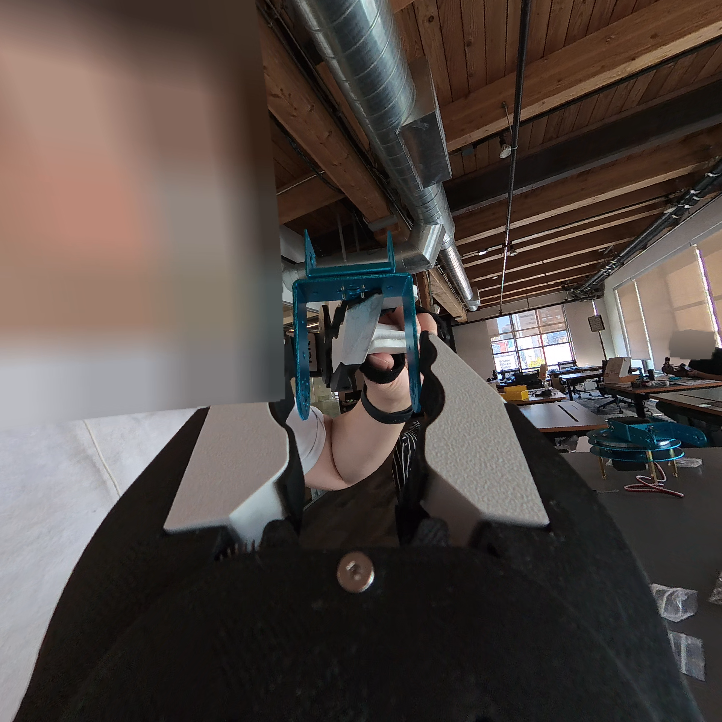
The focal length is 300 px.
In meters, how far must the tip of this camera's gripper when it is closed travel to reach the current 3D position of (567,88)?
3.149

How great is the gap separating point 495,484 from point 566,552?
16 millimetres

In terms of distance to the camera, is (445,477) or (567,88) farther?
(567,88)

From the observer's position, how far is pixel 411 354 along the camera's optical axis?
14.6 centimetres

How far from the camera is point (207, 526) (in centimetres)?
6.1

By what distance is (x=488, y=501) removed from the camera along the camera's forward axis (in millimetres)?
65

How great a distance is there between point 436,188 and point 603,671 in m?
2.927

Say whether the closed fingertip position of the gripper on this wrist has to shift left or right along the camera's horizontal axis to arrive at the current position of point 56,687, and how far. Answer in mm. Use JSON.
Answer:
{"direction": "left", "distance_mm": 40}

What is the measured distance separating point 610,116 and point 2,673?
4496mm

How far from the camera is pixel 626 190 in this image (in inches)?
147.77

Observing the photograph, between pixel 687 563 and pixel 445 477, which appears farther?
pixel 687 563

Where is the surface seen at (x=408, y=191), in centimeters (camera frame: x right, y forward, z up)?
(37.8, 242.8, 136.1)

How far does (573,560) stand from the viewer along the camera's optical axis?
0.181ft

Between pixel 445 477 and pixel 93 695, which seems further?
pixel 445 477

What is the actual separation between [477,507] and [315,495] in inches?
157.82

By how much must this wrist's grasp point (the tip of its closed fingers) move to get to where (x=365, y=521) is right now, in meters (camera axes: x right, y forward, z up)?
(0.047, 2.753, -1.548)

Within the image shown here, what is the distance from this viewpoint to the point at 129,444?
247mm

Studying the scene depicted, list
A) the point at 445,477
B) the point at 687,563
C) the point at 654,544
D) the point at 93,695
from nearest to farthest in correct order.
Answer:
1. the point at 93,695
2. the point at 445,477
3. the point at 687,563
4. the point at 654,544

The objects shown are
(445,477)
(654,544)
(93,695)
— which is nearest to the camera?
(93,695)

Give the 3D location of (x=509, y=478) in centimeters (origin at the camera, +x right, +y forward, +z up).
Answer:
(3.4, 6.9, -2.7)

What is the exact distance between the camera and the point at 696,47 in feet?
7.552

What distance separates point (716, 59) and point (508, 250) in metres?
2.640

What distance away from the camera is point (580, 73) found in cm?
212.6

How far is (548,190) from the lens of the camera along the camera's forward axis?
399.1 centimetres

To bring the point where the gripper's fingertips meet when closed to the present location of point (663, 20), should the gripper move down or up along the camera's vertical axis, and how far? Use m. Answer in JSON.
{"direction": "up", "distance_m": 2.179}

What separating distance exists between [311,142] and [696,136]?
177.40 inches

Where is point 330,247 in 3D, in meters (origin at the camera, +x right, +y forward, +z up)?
(-0.434, 4.290, 1.611)
